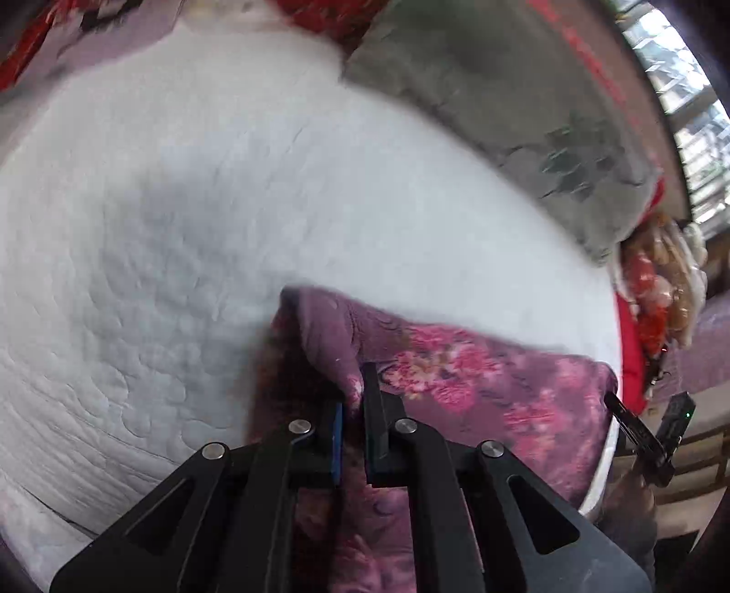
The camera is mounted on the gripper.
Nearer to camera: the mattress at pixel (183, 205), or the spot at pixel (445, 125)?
The mattress at pixel (183, 205), by the look of it.
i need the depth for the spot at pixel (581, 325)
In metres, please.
I'd estimate 0.318 m.
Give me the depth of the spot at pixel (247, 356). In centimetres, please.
I'd estimate 12.9 cm.
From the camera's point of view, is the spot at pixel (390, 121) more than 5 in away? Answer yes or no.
Yes.
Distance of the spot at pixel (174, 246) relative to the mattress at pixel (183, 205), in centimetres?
My estimate is 2.5 cm.
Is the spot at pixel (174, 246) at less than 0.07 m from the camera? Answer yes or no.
No.
